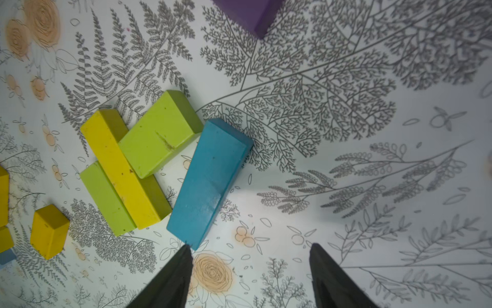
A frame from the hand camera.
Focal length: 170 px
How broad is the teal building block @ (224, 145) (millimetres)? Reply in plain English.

About 30 mm.

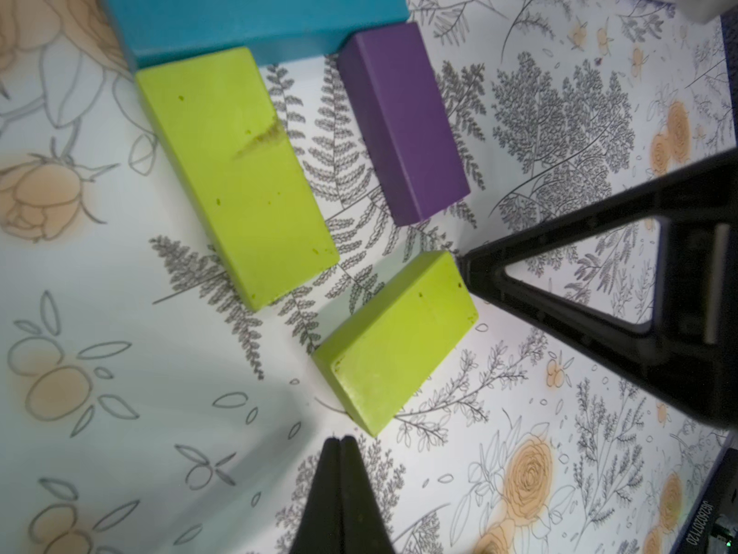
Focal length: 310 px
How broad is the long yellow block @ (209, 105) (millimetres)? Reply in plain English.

About 30 mm.

